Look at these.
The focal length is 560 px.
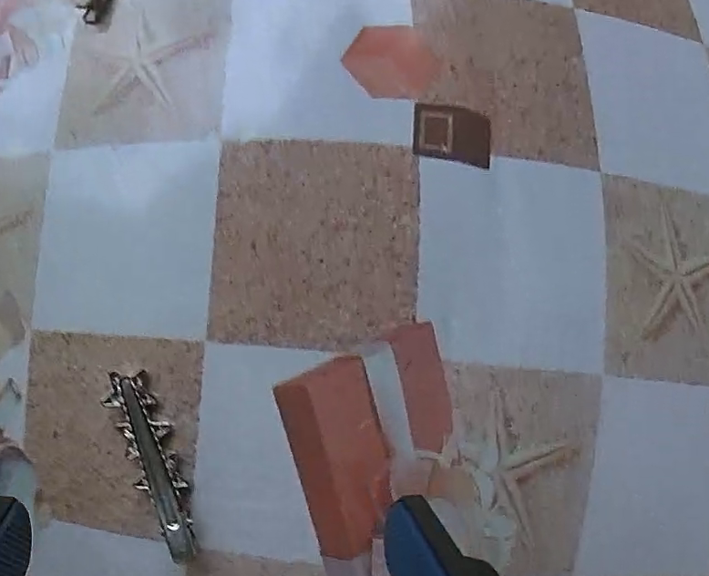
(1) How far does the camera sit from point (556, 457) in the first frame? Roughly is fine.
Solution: 6 inches
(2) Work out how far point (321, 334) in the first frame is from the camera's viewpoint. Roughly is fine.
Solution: 7 inches
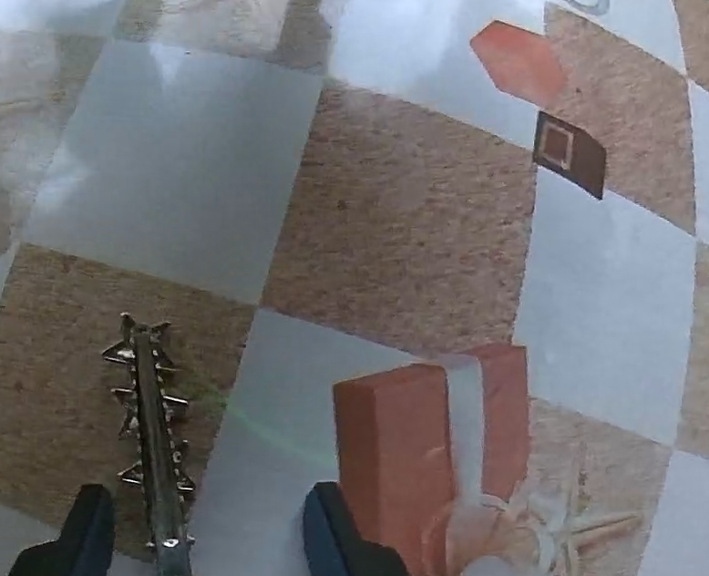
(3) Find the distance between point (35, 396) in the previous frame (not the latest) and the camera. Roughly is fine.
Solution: 7 inches
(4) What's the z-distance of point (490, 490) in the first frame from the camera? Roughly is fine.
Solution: 6 inches
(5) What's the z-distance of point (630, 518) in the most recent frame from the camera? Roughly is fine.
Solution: 5 inches
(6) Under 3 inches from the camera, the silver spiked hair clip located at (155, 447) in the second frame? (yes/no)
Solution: no
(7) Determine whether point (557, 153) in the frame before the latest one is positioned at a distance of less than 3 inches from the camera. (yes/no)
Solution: no
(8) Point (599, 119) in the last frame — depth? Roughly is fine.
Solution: 6 inches
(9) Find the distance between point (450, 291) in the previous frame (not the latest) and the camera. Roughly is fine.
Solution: 7 inches
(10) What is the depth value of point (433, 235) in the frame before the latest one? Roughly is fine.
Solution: 7 inches
